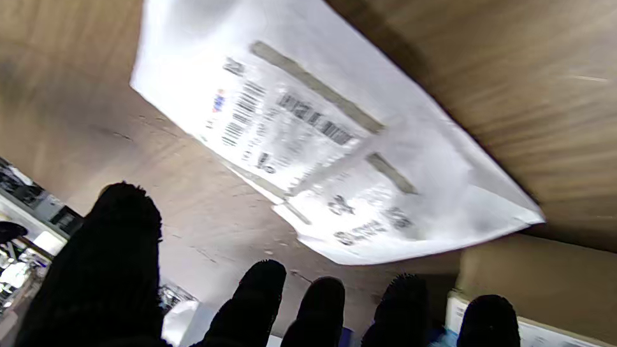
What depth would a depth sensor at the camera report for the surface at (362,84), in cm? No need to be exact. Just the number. 15
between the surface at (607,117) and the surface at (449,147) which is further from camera surface at (449,147)
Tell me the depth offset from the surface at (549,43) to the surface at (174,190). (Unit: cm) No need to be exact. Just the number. 25
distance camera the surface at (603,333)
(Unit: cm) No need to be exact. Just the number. 13
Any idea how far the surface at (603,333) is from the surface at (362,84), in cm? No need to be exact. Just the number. 13
